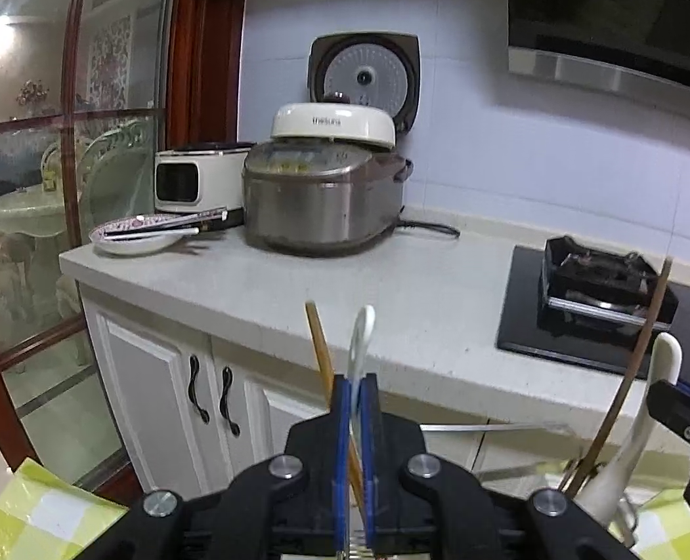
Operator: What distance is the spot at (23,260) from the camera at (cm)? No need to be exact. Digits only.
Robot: 70
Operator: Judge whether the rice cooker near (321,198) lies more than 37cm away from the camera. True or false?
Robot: true
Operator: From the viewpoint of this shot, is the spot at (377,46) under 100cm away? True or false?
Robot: true
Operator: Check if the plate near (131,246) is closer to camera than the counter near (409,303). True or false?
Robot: false
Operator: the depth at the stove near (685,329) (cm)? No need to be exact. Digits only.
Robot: 45
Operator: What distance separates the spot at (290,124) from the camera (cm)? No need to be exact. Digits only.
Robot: 63
